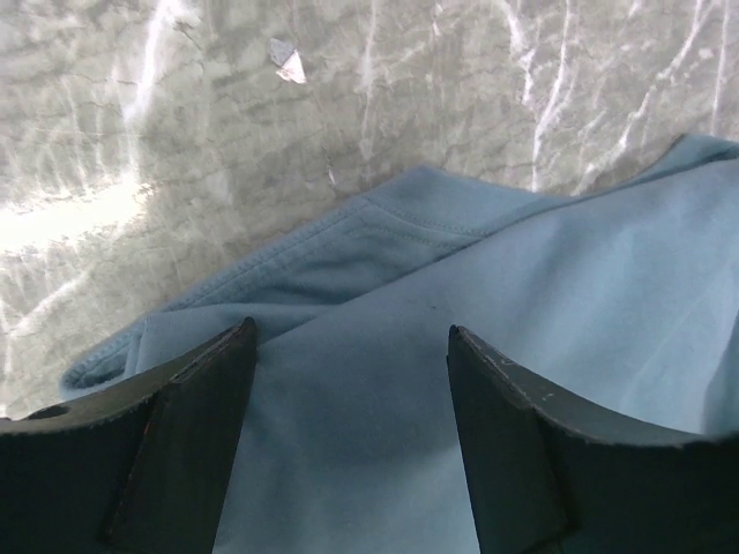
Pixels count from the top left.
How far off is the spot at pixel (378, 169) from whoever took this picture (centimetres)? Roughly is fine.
17 centimetres

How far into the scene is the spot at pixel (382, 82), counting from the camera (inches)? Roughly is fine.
6 inches

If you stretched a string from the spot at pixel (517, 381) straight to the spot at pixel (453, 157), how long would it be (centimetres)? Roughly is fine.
11 centimetres

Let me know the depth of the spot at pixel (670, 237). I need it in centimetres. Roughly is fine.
21 centimetres

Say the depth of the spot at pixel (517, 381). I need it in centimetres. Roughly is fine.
9 centimetres

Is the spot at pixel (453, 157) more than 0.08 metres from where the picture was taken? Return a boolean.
true

